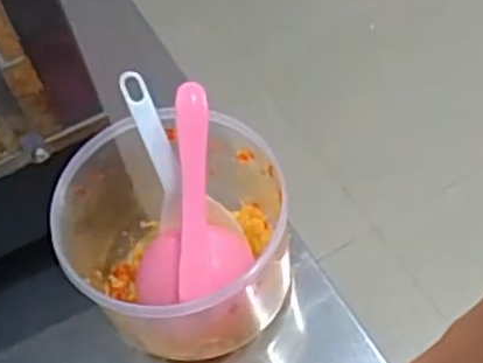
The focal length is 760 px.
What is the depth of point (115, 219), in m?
0.526
